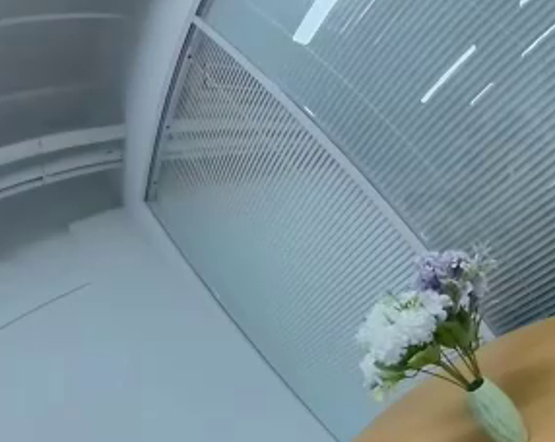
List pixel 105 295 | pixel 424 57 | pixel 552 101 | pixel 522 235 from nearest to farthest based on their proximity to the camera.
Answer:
pixel 552 101 < pixel 522 235 < pixel 424 57 < pixel 105 295

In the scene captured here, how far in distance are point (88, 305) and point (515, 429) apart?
1792 millimetres

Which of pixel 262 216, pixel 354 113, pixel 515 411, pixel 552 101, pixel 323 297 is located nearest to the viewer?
pixel 515 411

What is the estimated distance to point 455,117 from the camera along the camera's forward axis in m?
0.63

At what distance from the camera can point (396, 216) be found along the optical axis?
76.8 cm

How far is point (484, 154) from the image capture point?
0.59m

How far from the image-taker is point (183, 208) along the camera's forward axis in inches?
60.93

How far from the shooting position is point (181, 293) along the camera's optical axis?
5.241 feet

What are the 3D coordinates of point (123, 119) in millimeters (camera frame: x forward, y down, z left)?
(1775, -625, 926)

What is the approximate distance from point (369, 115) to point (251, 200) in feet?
1.85

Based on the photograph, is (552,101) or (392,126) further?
(392,126)

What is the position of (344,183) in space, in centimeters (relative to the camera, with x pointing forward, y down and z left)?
(87.7, -11.7, -19.5)

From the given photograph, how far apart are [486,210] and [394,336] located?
541 mm

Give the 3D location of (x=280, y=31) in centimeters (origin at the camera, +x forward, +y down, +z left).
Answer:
(94.6, -62.3, 1.6)

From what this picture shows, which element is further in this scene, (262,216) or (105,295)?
(105,295)

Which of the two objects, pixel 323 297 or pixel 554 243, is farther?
pixel 323 297

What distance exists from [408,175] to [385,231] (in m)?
0.17

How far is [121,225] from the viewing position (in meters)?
1.85

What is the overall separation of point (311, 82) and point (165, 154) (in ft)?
3.08

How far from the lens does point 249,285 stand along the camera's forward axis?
1.31 m

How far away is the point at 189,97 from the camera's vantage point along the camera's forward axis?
1.34 m

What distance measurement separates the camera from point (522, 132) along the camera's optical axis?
51.9 centimetres

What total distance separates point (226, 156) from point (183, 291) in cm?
80.0
